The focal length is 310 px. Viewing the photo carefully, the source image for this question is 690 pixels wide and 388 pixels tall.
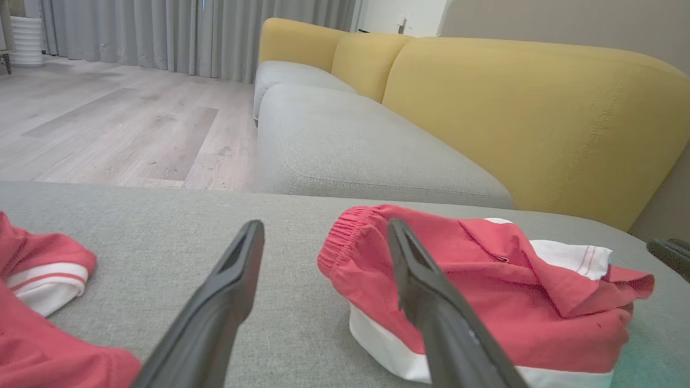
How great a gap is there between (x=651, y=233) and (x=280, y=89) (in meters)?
1.261

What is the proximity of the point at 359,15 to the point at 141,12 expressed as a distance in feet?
6.938

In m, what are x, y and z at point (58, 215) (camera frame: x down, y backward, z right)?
(0.019, -0.264, -0.264)

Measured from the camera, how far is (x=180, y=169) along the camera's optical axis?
1.219 meters

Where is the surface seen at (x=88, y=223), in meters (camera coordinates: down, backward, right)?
(0.027, -0.265, -0.234)

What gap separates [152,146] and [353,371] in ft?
4.919

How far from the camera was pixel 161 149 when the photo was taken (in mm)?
1357

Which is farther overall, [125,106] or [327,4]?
[327,4]

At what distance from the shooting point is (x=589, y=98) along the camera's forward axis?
0.675 m

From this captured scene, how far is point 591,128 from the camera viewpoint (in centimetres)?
66.9

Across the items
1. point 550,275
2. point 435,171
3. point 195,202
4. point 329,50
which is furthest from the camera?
point 329,50

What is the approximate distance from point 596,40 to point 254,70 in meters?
3.075

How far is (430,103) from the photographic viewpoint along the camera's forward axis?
1223mm

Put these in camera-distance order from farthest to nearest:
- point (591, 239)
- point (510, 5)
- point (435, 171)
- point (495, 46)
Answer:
point (510, 5)
point (495, 46)
point (435, 171)
point (591, 239)

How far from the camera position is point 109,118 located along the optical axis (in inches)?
62.37

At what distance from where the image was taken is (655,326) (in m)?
0.309

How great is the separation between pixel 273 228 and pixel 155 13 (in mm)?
3605

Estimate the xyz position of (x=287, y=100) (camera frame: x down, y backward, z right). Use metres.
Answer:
(-0.329, -1.102, -0.203)

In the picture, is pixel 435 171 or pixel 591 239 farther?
pixel 435 171

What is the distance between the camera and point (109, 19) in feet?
9.277

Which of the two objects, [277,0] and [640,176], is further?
[277,0]

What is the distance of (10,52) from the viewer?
75.87 inches

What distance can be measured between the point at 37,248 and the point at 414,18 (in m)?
2.299
